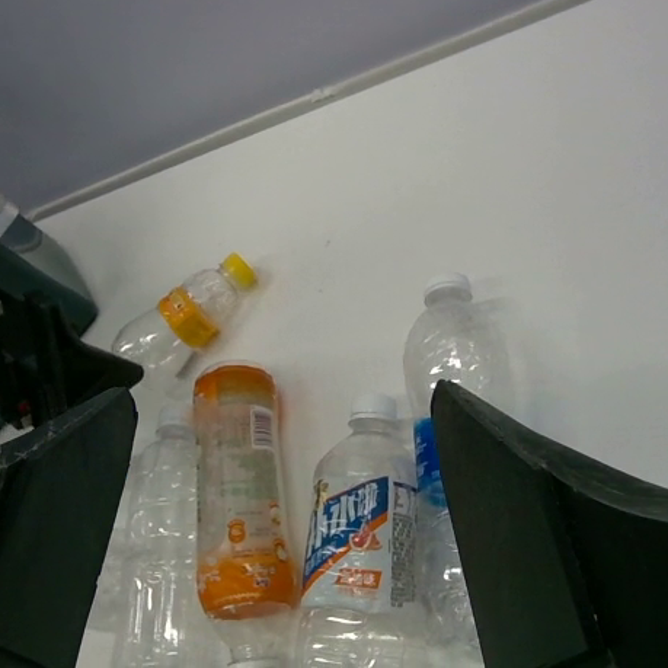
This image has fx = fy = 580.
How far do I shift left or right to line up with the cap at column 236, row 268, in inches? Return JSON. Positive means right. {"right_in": -2.1}
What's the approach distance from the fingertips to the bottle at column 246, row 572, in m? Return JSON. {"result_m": 0.026}
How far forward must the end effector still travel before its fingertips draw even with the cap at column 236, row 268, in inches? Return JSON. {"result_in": 11.7}
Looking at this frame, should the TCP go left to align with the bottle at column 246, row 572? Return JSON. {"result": true}
